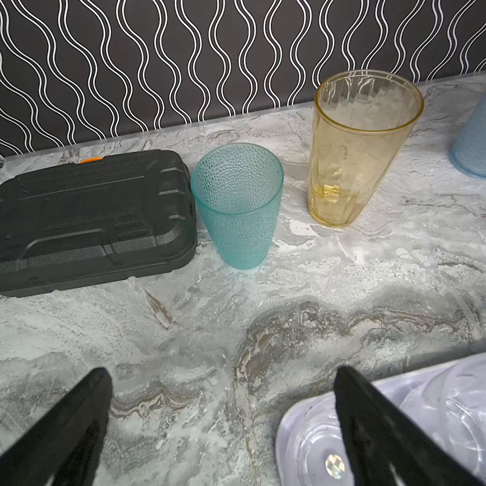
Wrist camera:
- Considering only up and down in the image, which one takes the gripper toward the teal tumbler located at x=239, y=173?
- Up.
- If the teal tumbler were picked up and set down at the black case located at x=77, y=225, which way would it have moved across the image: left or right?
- Left.
